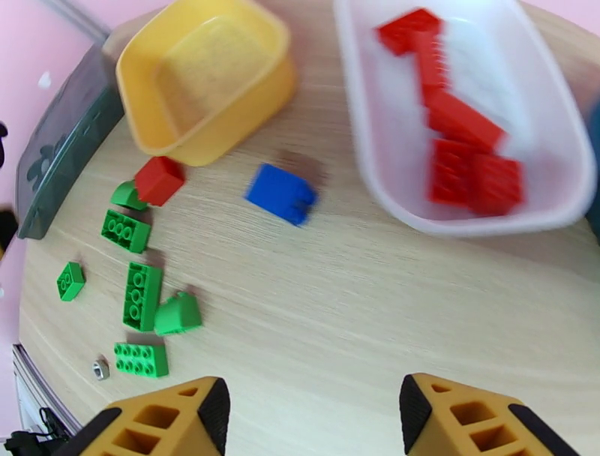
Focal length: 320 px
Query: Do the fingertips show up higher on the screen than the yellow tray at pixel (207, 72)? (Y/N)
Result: N.
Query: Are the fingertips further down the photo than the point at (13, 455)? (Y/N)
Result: N.
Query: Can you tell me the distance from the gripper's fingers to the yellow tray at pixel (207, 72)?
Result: From the fingertips, the distance to the yellow tray comes to 35 cm.
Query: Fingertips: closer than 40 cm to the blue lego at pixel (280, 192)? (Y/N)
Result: Y
